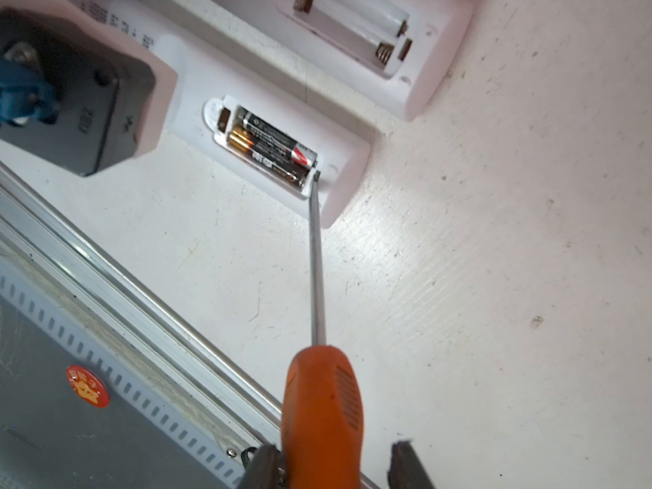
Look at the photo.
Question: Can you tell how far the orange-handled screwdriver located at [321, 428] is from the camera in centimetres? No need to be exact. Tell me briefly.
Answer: Depth: 8 centimeters.

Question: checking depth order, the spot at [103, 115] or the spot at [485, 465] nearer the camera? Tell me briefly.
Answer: Should be the spot at [103, 115].

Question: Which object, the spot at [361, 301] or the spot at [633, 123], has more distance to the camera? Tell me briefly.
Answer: I think the spot at [361, 301].

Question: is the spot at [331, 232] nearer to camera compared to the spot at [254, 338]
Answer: yes

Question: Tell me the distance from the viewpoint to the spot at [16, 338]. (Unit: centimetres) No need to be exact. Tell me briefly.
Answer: It's about 37 centimeters away.

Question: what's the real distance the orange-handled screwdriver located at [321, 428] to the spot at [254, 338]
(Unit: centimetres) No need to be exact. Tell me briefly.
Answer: The distance is about 20 centimeters.

